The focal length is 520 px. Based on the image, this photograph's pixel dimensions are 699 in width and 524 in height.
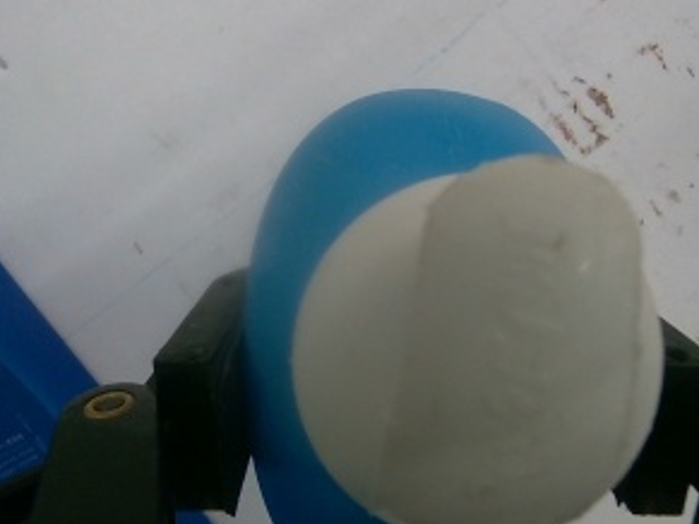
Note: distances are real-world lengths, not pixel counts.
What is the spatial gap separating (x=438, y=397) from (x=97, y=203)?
0.216 m

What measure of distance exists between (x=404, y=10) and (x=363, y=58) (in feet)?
0.093

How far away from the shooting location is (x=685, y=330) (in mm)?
234

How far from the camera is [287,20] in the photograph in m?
0.233

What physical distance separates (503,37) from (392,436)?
221mm

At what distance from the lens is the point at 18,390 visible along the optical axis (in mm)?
181

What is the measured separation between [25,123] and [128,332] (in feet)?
0.338

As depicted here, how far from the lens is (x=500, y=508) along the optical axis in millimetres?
59

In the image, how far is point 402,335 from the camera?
0.194 feet

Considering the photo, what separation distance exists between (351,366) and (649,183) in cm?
22.5

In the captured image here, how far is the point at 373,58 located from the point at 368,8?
2.3 centimetres

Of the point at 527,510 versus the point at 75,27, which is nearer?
the point at 527,510

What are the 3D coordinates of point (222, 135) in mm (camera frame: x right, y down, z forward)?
(-56, -56, 232)

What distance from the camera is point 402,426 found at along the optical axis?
0.060 metres

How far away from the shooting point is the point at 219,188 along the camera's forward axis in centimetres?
23.2

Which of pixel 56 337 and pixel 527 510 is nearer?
pixel 527 510

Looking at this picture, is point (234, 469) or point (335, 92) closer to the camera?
point (234, 469)

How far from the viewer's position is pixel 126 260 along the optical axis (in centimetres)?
23.2

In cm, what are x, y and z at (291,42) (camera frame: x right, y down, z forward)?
(-2.6, -9.7, 23.3)

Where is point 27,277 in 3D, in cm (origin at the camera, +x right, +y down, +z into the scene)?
(-14.2, 0.7, 23.2)

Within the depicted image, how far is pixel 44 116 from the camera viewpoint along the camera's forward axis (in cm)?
23.2
